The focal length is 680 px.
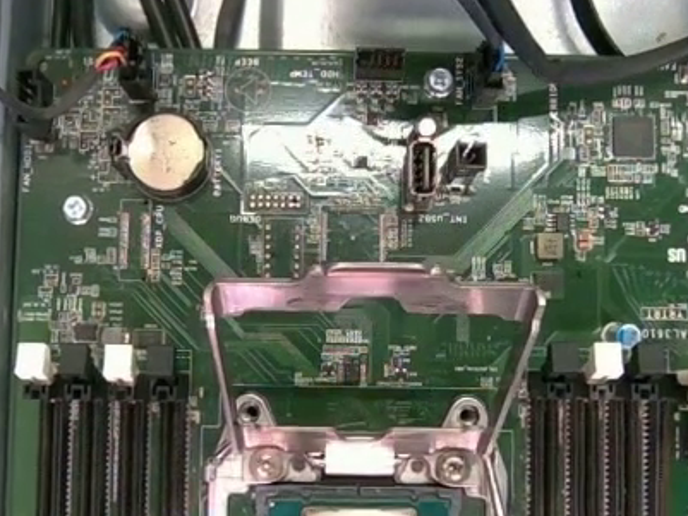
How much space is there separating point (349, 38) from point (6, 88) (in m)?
0.094

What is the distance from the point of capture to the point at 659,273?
0.593ft

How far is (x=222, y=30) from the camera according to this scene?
0.656ft

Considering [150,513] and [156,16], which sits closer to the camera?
[150,513]

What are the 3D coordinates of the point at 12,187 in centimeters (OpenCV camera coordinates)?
(-8.7, -1.8, 17.7)

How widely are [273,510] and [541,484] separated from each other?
0.222ft

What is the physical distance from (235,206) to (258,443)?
61 mm

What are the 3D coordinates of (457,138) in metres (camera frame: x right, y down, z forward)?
(0.030, -0.031, 0.185)

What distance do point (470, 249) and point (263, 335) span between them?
0.058 metres

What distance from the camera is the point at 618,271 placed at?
0.592 feet

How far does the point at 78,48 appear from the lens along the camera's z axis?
185 millimetres

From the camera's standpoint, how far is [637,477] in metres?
0.168

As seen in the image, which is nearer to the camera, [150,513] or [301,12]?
[150,513]

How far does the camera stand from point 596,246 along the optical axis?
0.595ft

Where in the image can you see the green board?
(344,163)

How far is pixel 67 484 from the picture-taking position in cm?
16.5

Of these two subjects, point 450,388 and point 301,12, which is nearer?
point 450,388

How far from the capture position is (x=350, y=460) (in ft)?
0.538
